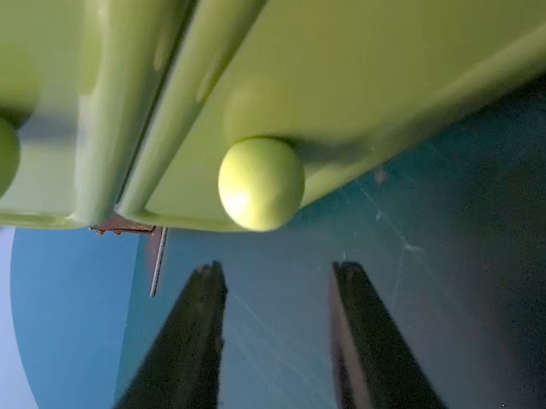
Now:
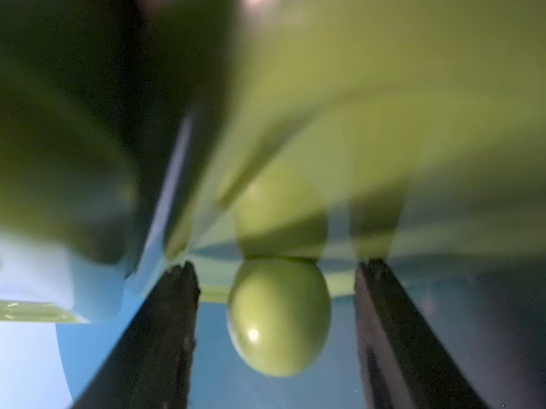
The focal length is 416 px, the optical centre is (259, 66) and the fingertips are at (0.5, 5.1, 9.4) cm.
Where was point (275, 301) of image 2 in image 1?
[258, 163]
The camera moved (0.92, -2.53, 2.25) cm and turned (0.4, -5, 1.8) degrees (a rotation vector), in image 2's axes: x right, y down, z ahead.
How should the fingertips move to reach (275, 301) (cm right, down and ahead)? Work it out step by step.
In image 1: (258, 163)
Lens distortion: small
Without the rotation = (258, 163) rotated by (-0.4, 5, -1.8) degrees = (298, 166)
Parallax in y = 166 - 301 = -135 px
Pixels from centre = 166 - 66 = 100 px
Depth = (focal length * move down - pixels from centre * move ahead) / parallax = (416 * (-2.53) - 100 * 2.25) / (-135) = (-1052.48 - 225) / (-135) = -1277.48 / (-135) = 9.5 cm
Right of the camera ≈ 0.4 cm
Down from the camera ≈ 5.0 cm
Offset = (right, down, depth) - fingertips = (0.4, 5.0, 9.5) - (0.5, 5.1, 9.4) = (-0.1, -0.1, 0.1) cm
Between the fingers? yes
